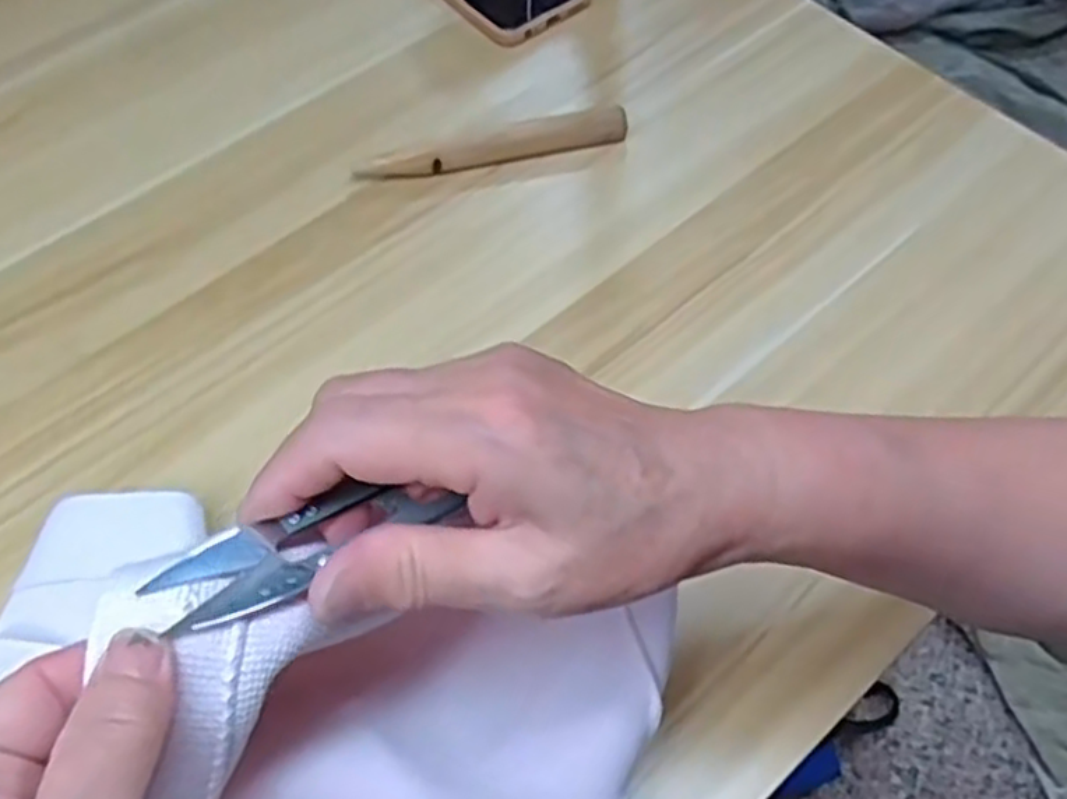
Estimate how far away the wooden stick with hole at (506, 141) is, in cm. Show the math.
Endpoints: (352, 172), (626, 120)
True size ≈ 16.2 cm
Apparent size = sqrt((626 - 352)^2 + (172 - 120)^2) = 279 px
Focal length ≈ 950 px
Depth = focal length * true size / apparent size = 950 * 16.2 / 279 = 55.2 cm
